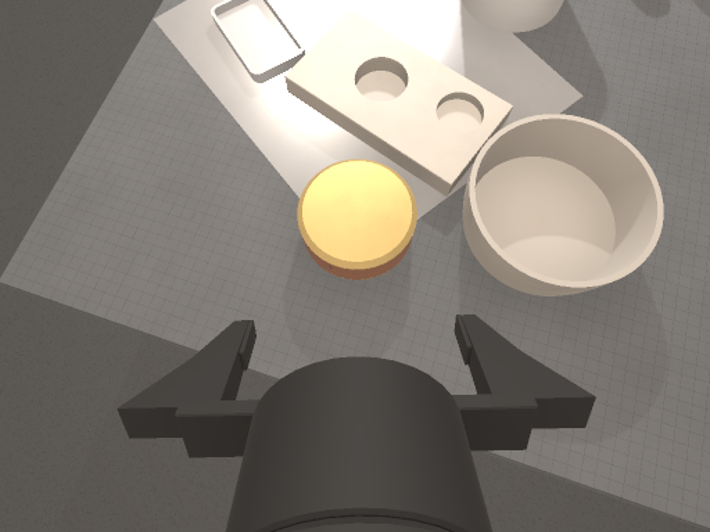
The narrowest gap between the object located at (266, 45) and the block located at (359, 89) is 0.4 inches.
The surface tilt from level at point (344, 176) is 0°.
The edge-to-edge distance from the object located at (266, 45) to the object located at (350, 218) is 4.6 inches.
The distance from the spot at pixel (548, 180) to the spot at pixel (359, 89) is 6.8 inches.
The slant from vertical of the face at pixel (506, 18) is 2°.
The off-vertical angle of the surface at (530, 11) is 1°.
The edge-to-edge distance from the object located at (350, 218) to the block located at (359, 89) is 0.8 inches.
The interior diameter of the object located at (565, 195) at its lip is 4.8 inches.
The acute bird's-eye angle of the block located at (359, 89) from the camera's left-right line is 38°.
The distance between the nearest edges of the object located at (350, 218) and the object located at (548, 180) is 1.3 inches.
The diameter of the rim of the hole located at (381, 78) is 1.7 inches.
